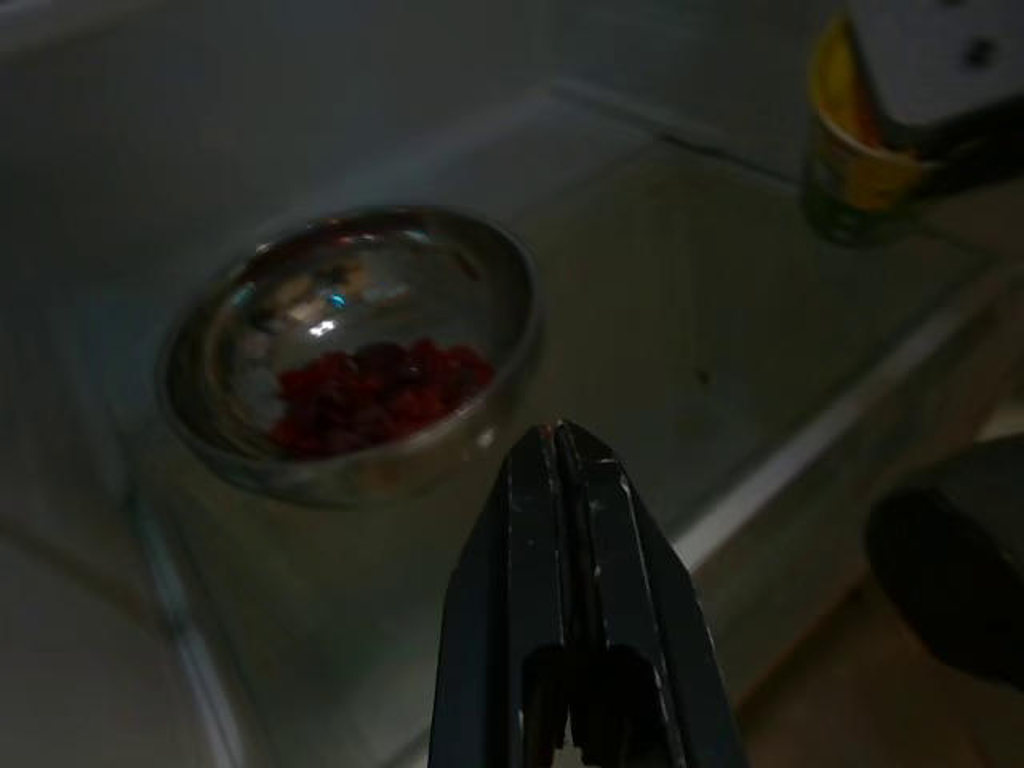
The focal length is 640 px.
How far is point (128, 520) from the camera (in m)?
0.307
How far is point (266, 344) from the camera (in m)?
0.317
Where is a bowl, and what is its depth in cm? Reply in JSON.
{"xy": [404, 272], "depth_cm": 33.4}
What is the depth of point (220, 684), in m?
0.265
